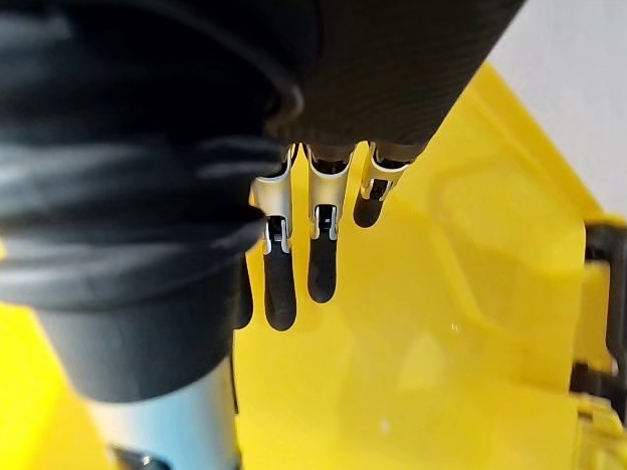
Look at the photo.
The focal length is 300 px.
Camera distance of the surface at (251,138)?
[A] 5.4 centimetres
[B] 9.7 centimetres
[A]
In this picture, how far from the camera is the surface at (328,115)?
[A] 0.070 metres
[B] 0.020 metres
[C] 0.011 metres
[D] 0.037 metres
[A]
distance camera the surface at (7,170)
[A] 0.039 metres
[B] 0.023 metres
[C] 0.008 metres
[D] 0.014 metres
[A]
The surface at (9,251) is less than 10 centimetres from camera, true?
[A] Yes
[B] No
[A]
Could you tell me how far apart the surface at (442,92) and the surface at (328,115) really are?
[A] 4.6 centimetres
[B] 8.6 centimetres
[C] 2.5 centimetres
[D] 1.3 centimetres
[C]
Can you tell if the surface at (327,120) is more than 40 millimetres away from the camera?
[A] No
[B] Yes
[B]
